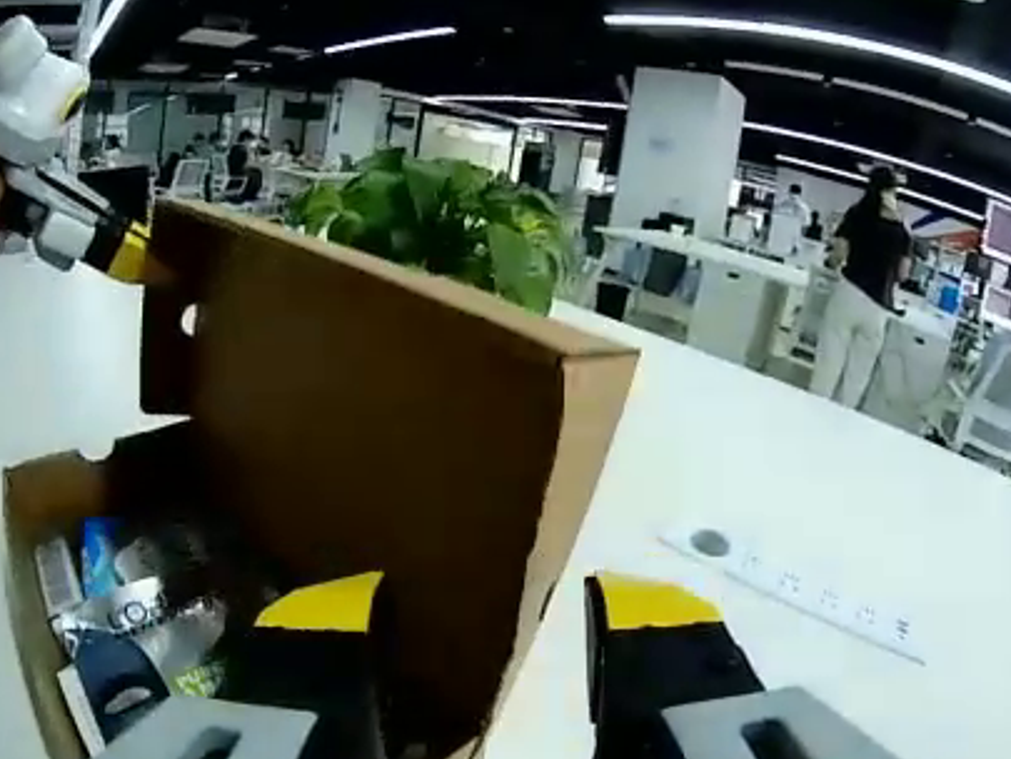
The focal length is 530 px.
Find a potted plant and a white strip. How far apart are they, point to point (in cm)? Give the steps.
Potted plant: pixel (460, 220), depth ≈ 59.9 cm
White strip: pixel (847, 43), depth ≈ 262.4 cm
Gap across the image ≈ 329.7 cm
Depth gap = 262.4 - 59.9 = 202.5 cm
Total distance = √(gap across the image² + depth gap²) = √(329.7² + 202.5²) = 386.9 cm
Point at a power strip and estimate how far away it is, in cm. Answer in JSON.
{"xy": [697, 543], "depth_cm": 42.0}
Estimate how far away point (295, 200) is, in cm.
63.8
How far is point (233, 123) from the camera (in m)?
5.44
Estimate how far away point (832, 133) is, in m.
4.66
